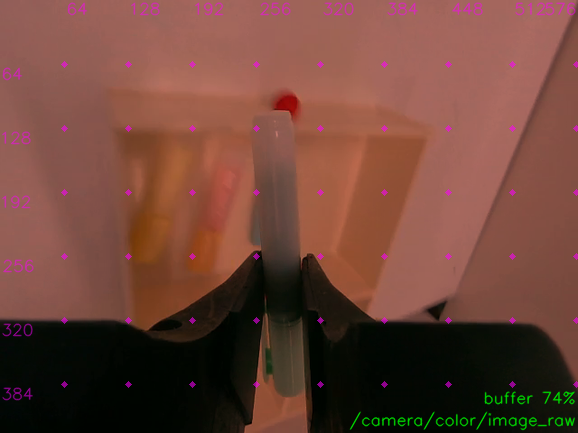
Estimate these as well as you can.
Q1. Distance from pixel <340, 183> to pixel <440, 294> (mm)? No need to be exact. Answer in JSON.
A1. {"value_mm": 343}

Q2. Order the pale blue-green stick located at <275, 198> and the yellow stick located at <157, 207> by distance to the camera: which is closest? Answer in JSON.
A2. {"value": "pale blue-green stick"}

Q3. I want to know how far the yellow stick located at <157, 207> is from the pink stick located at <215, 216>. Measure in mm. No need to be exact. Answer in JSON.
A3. {"value_mm": 49}

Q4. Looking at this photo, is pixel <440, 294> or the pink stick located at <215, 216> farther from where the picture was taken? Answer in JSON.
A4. {"value": "pixel <440, 294>"}

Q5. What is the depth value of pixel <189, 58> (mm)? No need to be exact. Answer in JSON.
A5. {"value_mm": 234}

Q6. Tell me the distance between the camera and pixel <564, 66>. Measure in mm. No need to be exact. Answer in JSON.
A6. {"value_mm": 414}

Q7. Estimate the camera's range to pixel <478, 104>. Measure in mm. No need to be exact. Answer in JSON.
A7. {"value_mm": 389}

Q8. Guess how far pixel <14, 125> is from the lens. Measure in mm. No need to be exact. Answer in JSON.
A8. {"value_mm": 209}

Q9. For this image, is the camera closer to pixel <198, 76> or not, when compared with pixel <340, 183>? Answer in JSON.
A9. {"value": true}

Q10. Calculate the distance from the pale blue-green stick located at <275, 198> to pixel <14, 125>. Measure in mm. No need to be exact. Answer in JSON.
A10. {"value_mm": 191}

